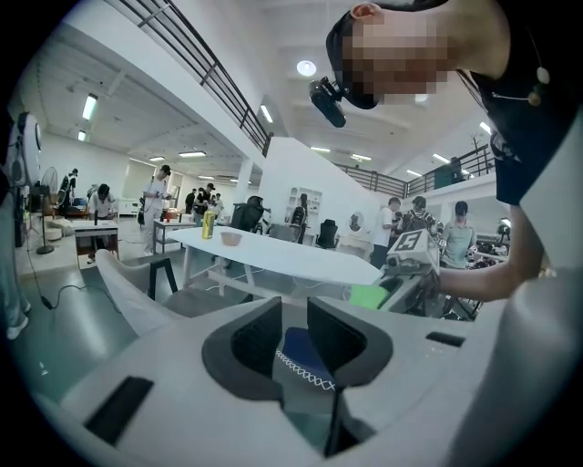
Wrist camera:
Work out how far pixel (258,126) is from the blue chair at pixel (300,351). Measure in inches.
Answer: approx 185.7 in
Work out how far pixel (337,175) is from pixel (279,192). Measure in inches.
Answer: approx 68.7 in
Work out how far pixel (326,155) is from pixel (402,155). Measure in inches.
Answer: approx 120.6 in
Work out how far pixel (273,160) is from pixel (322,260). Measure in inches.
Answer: approx 155.7 in
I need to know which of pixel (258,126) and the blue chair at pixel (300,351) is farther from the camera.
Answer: Pixel (258,126) is further away.
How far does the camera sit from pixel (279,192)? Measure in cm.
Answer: Somewhere near 380.0 cm.
